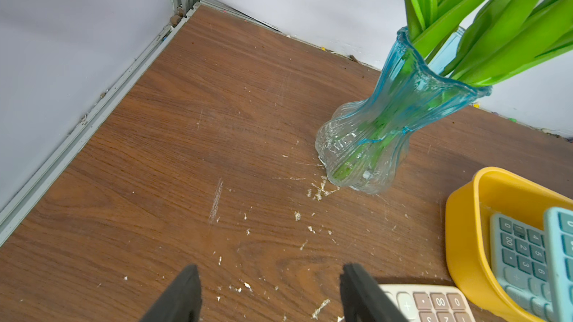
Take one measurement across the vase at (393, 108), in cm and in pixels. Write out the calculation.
Real span ≈ 18.4 cm
Edges: (326, 171), (456, 51)
Apparent span = √((456 - 326)² + (171 - 51)²) = 177 px
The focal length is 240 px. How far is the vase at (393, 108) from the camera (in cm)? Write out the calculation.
Distance from the camera = focal length · real span / apparent span = 240 · 18.4 / 177 = 24.9 cm
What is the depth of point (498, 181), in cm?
32.2
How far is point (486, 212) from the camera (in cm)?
35.4
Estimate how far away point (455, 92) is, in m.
0.184
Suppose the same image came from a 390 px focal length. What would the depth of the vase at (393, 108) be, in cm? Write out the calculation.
Distance from the camera = focal length · real span / apparent span = 390 · 18.4 / 177 = 40.5 cm
